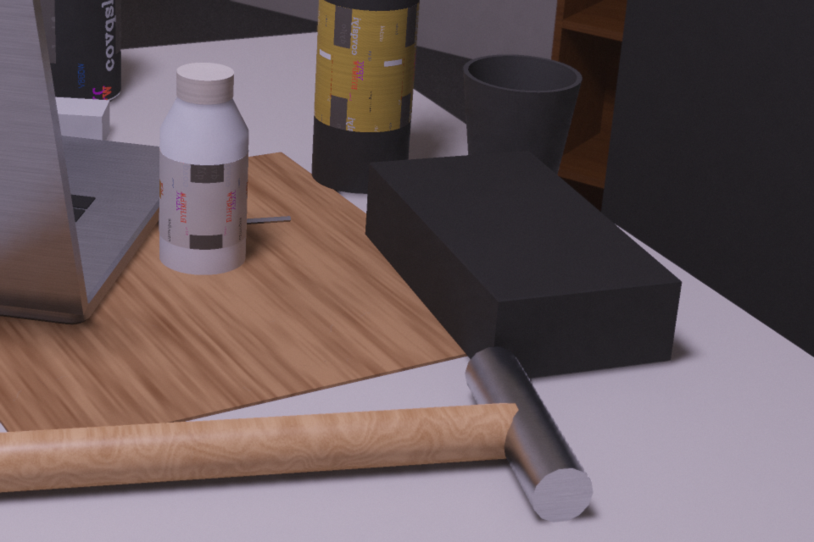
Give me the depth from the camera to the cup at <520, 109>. 38.8 inches
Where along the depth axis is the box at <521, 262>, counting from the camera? 33.0 inches
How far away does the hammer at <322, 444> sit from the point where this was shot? 28.5 inches
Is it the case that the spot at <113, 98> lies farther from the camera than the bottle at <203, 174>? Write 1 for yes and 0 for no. 1
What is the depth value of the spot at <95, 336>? 32.9 inches
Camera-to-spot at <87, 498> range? 27.8 inches
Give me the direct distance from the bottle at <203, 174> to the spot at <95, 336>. 4.2 inches
